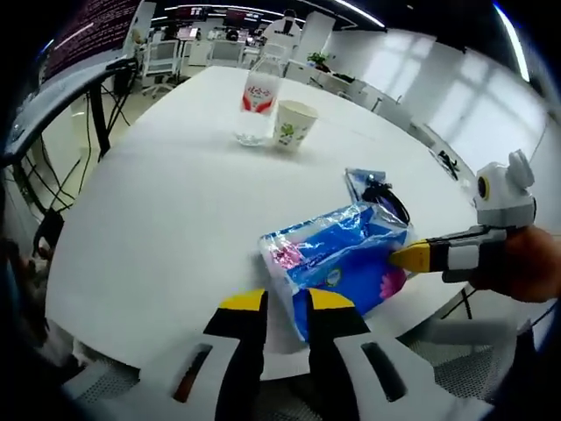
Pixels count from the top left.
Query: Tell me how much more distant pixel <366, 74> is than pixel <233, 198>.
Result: 290.3 centimeters
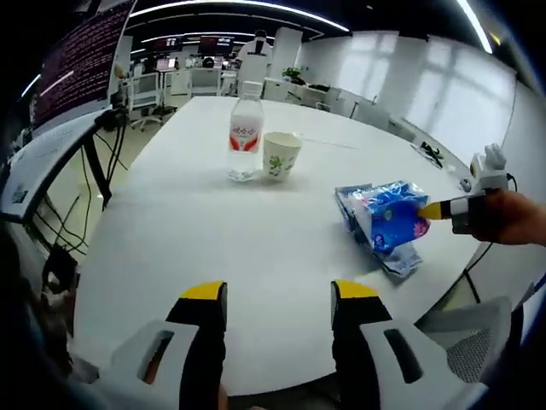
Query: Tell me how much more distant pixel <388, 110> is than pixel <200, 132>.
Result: 193.4 centimeters
